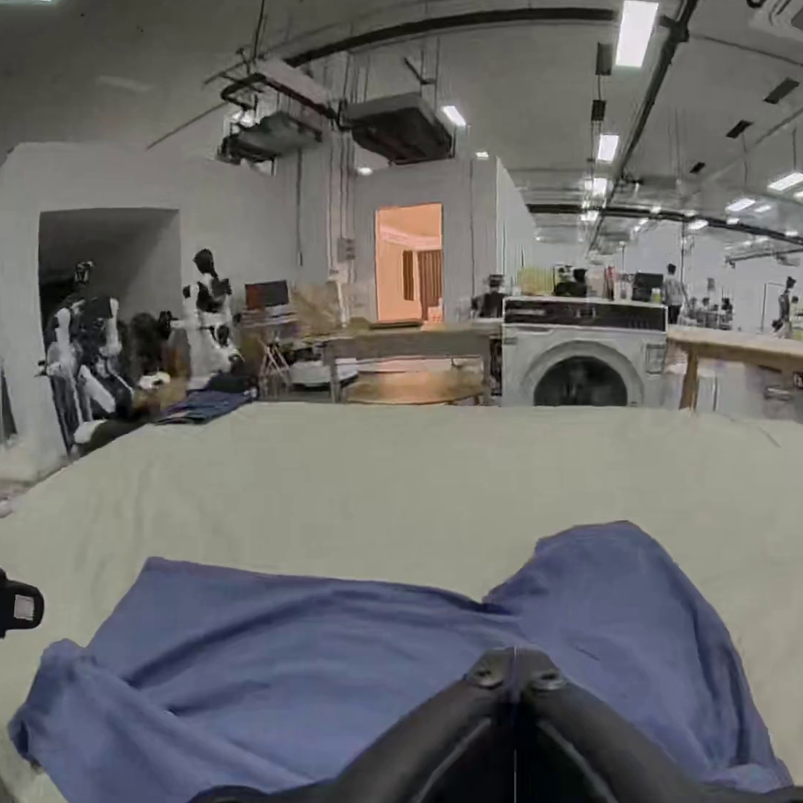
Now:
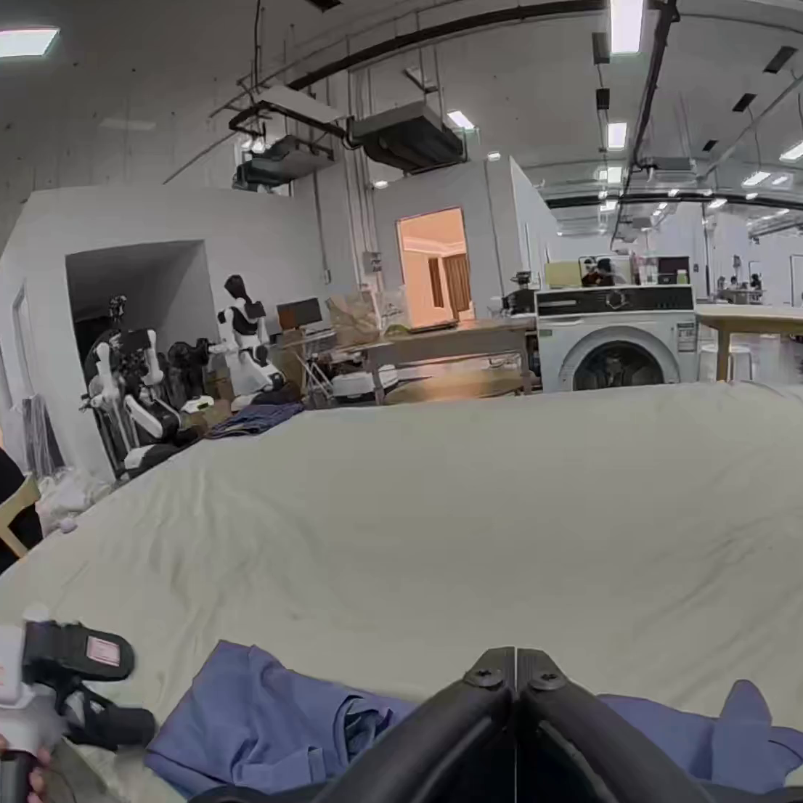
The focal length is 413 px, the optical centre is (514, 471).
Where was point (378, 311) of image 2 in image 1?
[342, 303]
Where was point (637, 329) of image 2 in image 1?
[605, 346]
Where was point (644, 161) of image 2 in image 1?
[630, 176]
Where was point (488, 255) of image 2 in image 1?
[464, 254]
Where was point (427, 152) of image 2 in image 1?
[414, 144]
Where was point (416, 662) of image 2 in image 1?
[340, 718]
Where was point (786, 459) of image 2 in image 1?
[753, 502]
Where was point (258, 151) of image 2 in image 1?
[246, 124]
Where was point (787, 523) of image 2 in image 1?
[752, 576]
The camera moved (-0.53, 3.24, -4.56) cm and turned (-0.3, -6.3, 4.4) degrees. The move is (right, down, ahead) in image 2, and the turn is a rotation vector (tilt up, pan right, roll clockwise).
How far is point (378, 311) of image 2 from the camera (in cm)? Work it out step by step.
Same point in image 1: (342, 303)
Lens distortion: too large to triangulate
Depth by eye ≈ 174.5 cm
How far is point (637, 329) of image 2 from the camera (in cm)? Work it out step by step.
Same point in image 1: (605, 346)
Lens distortion: too large to triangulate
Depth by eye ≈ 138.3 cm
